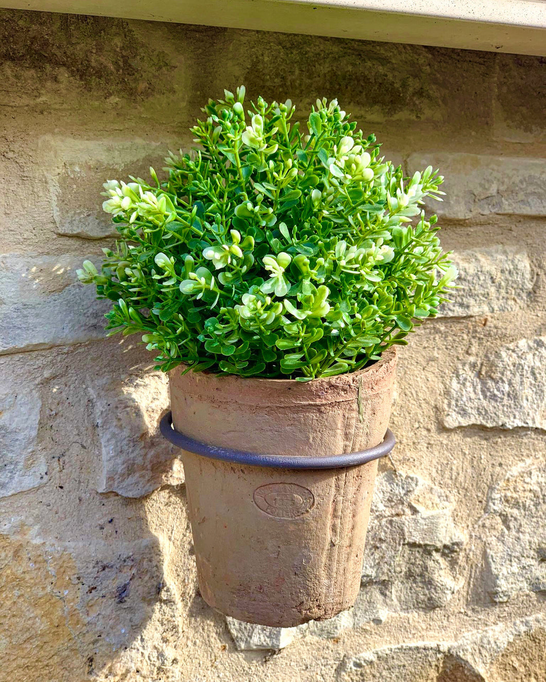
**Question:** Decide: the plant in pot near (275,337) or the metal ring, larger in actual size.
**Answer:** The plant in pot.

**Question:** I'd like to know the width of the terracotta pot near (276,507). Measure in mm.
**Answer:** 168 millimetres.

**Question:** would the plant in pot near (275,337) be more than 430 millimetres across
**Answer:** No.

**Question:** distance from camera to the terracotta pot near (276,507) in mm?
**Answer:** 626 millimetres.

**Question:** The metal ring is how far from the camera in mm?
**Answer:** 609 millimetres.

